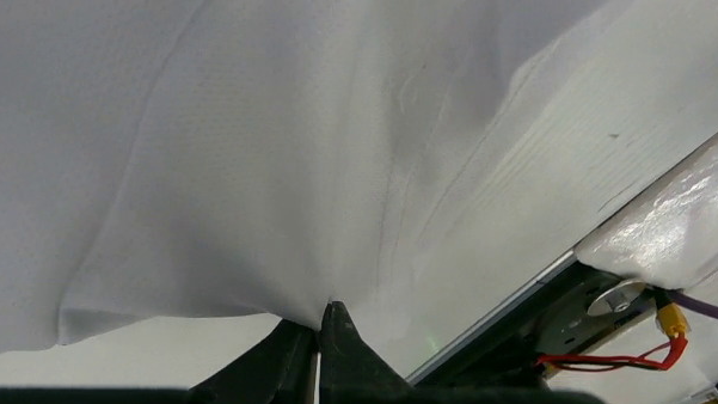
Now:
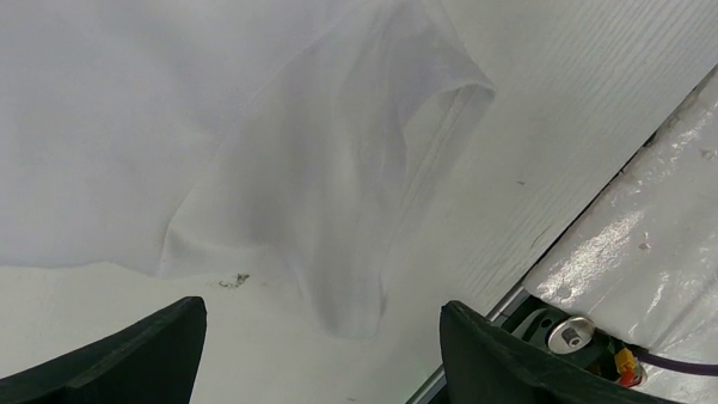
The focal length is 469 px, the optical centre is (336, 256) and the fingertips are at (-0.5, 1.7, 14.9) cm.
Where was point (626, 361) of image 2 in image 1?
[676, 324]
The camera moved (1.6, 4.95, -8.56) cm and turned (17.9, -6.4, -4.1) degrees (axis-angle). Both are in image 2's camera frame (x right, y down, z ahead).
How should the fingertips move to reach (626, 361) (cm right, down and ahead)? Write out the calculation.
Same point in image 1: (676, 324)
Lens distortion: small
Corrected for the turn = (676, 324) rotated by (-17.9, 6.4, 4.1) degrees = (799, 536)
Disparity in y = 536 - 361 = 175 px
Pixels from centre = 536 - 256 = 280 px
Depth = (focal length × move down - pixels from centre × move ahead) / disparity = (469 × 4.95 - 280 × (-8.56)) / 175 = (2321.55 - (-2396.8)) / 175 = 4718.35 / 175 = 27.0 cm
Right of the camera ≈ 16.9 cm
Down from the camera ≈ 6.1 cm
Offset = (right, down, depth) - fingertips = (16.9, 6.1, 27.0) - (-0.5, 1.7, 14.9) = (17.4, 4.4, 12.1) cm
Between the fingers? no
